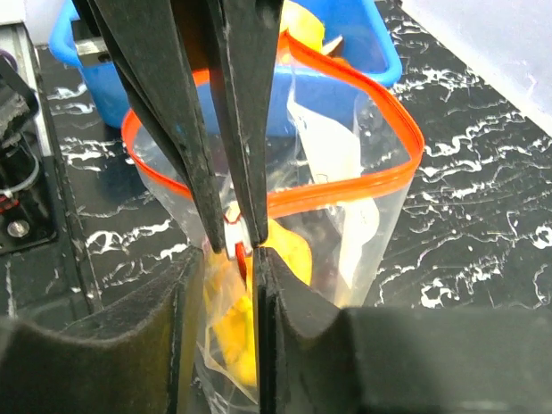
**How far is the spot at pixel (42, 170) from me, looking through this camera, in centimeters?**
43.3 centimeters.

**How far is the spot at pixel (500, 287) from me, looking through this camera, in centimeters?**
45.5 centimeters.

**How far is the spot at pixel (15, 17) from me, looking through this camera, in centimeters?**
57.2 centimeters.

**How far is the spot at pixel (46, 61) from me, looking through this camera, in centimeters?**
55.3 centimeters.

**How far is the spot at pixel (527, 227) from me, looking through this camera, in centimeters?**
51.8 centimeters.

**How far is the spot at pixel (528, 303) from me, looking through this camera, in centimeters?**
44.8 centimeters.

